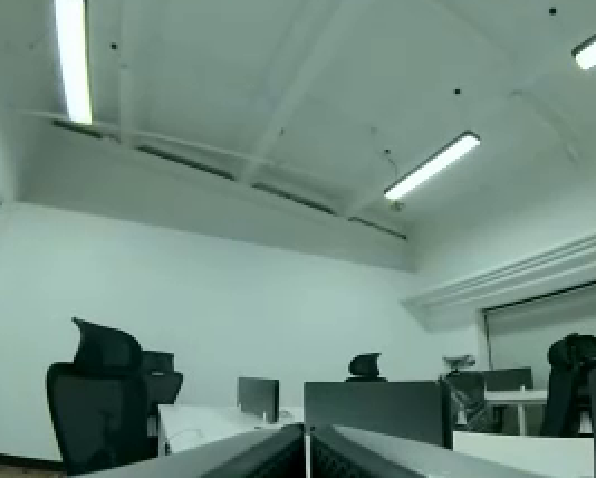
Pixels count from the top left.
- point-to-point distance point <563, 123>–point <280, 329> (feet): 12
- point <438, 213> distance from point <215, 177> (feet): 10
- point <309, 273> vs point <438, 213> farther: point <438, 213>
- true distance point <309, 273> to point <275, 150> (feet): 5
- distance from camera to point <280, 329> (feet): 11
- point <507, 287> camera range (feet): 11
